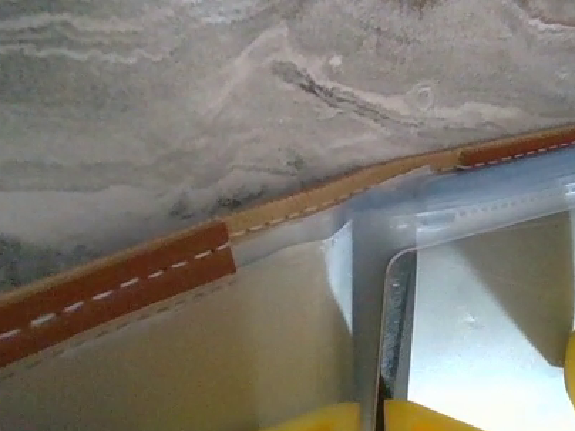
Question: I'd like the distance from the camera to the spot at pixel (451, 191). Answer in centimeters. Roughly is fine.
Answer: 9

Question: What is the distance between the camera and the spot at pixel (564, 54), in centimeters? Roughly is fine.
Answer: 10

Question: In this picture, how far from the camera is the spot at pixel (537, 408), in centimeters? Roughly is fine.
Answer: 11

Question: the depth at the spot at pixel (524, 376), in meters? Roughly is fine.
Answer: 0.10

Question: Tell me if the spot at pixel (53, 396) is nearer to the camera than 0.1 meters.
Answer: Yep

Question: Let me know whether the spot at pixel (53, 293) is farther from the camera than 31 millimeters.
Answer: Yep

